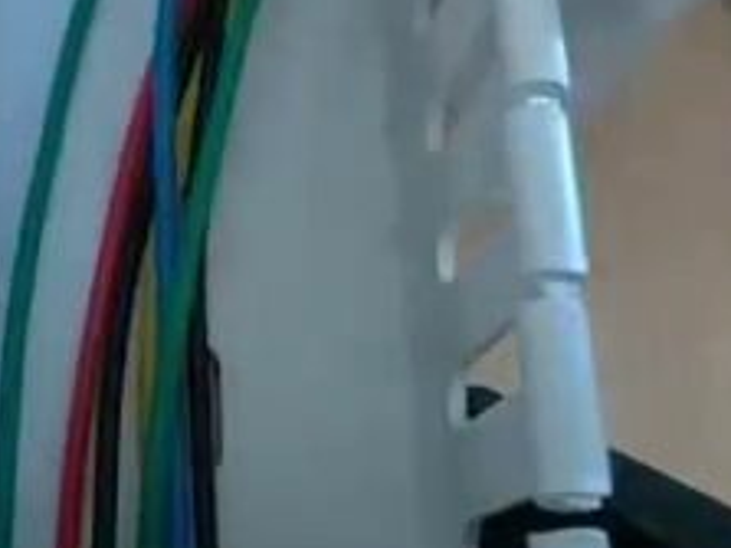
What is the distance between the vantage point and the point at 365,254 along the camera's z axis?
0.117m

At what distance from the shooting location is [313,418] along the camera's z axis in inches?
4.36

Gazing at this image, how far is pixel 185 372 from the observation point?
0.106 m

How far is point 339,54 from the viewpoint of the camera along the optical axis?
0.124 m

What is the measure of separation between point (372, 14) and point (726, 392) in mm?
61

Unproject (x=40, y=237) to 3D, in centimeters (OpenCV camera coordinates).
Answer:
(-3.5, -0.4, 10.9)

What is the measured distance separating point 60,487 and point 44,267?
0.023m

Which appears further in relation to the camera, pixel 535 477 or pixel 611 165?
pixel 611 165

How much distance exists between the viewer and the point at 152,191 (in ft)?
0.364

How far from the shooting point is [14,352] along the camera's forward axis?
104 mm

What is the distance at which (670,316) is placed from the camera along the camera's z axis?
0.463ft

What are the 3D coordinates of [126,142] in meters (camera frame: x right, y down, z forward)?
(-0.026, -0.014, 0.113)

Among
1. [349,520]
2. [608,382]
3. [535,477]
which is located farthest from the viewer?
[608,382]

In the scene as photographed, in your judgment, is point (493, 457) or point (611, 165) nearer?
point (493, 457)

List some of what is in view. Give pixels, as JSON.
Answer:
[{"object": "cables", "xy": [175, 214]}]

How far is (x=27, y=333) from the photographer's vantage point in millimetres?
106

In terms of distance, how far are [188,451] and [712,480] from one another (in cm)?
6.4
